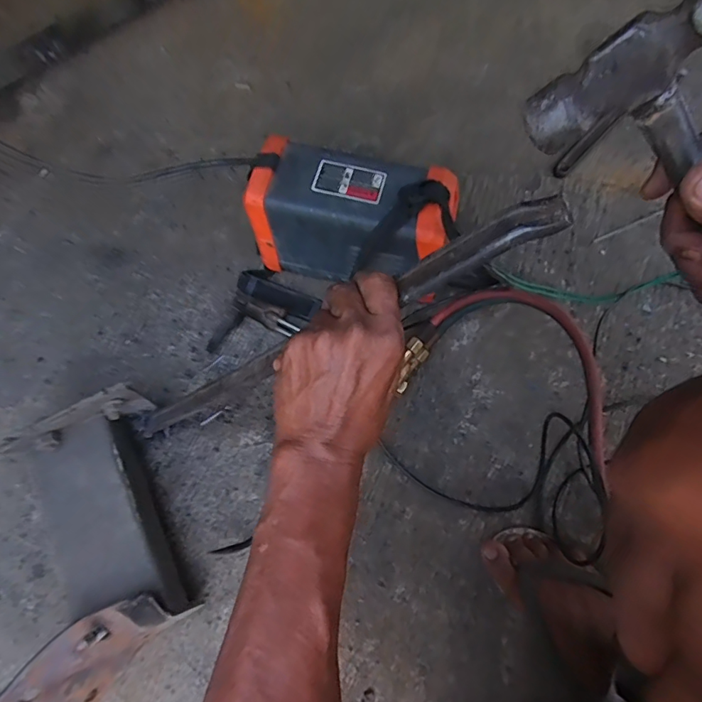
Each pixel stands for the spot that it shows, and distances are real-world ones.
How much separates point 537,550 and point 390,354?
1.261 feet

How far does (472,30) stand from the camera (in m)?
0.794

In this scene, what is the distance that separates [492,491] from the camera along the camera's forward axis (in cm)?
59.6

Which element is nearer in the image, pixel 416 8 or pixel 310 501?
pixel 310 501

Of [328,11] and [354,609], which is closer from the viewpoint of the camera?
[354,609]

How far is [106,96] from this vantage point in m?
0.829

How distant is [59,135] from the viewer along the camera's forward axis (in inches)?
30.79

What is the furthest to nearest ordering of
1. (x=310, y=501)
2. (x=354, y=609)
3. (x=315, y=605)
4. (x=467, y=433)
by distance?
(x=467, y=433) > (x=354, y=609) > (x=310, y=501) > (x=315, y=605)

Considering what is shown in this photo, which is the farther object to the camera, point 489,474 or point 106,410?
point 489,474

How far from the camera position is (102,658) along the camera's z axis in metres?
0.510

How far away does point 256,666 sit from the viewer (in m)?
0.224

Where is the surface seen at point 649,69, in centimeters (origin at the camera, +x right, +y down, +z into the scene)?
(15.3, -14.5, 24.5)

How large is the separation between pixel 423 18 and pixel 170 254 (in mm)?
639

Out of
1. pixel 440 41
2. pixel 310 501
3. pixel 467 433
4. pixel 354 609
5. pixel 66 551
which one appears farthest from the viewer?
pixel 440 41

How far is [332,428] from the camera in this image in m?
0.288

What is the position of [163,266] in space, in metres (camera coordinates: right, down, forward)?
(-0.279, -0.126, 0.709)

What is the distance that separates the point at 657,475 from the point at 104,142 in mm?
880

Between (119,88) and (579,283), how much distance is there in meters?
0.838

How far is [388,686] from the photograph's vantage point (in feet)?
1.743

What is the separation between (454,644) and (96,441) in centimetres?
46.9

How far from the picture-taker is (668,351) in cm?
65.9

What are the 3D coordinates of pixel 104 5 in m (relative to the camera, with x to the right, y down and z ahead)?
(-0.415, -0.583, 0.802)

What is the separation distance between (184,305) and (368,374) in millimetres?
478
